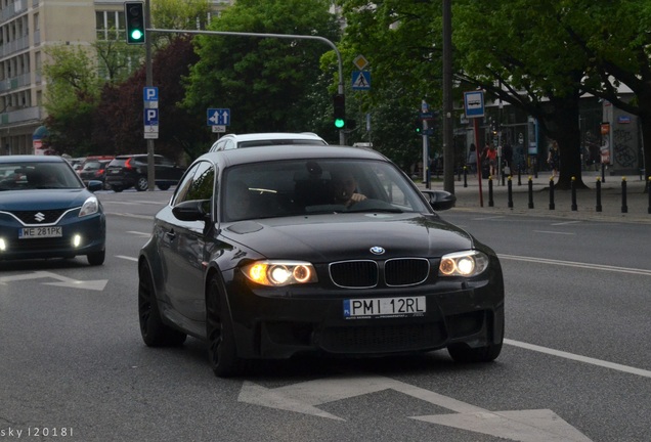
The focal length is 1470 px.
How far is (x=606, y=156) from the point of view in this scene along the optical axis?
57281mm

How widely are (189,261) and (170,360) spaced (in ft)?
2.39

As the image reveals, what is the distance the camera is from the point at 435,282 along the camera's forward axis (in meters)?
8.50

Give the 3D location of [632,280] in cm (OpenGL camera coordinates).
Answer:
(320, -63, -1532)

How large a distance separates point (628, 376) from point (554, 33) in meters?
28.5

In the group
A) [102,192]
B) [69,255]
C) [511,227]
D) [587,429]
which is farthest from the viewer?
[102,192]

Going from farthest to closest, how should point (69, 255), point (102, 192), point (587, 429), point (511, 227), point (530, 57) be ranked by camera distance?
1. point (102, 192)
2. point (530, 57)
3. point (511, 227)
4. point (69, 255)
5. point (587, 429)

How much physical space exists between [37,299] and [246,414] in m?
7.80

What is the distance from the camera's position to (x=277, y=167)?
9.80 m

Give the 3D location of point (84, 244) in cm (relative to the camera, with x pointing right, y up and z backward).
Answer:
(-318, -30, -1933)

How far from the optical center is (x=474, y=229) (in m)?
27.6

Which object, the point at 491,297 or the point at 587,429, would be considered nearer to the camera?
the point at 587,429

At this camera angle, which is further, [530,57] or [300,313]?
[530,57]

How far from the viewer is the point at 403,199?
9898mm

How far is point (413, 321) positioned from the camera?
332 inches

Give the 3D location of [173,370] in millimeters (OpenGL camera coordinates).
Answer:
(-961, -948, -9273)

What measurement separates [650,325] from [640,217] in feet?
62.8

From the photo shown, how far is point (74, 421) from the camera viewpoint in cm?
741

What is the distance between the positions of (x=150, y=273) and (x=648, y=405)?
4493 mm

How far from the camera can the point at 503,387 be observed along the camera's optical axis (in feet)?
26.7

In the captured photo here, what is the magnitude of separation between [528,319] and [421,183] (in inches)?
2033

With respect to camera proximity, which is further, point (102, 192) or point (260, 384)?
point (102, 192)

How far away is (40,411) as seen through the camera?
774 centimetres
